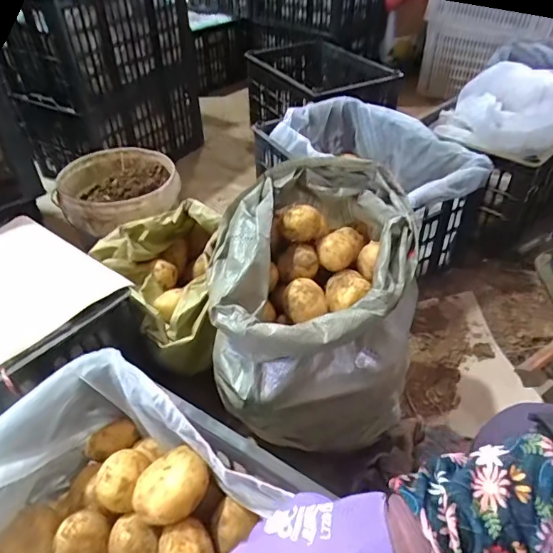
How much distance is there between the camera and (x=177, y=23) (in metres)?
1.379

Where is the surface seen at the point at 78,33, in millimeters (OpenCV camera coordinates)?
(-505, -621, 1127)

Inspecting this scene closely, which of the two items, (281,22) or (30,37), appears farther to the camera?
(281,22)

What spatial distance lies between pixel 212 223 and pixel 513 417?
24.57 inches

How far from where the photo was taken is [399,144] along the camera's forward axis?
1.206 meters

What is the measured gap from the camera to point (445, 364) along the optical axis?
90.6 cm

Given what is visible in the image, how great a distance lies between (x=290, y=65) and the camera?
6.241 ft

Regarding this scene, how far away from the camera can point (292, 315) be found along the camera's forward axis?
58.2 centimetres

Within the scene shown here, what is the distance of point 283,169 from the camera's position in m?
0.666

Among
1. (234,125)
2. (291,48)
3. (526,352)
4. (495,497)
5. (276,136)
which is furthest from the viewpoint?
(291,48)

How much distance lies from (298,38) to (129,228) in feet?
5.215

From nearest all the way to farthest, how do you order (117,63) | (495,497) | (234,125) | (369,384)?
(495,497)
(369,384)
(117,63)
(234,125)

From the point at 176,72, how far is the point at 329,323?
1.280 metres

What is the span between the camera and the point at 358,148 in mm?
1305

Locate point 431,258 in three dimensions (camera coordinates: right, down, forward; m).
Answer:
(0.370, -0.043, 1.057)

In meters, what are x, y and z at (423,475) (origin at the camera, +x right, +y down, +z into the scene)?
(0.098, 0.132, 0.293)

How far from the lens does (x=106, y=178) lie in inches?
42.93

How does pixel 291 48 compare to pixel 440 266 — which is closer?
pixel 440 266

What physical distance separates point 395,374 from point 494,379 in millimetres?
384

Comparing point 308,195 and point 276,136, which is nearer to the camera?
point 308,195

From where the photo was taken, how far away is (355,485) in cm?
67.7

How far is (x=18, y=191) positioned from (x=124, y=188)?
215mm

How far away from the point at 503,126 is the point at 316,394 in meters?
0.929
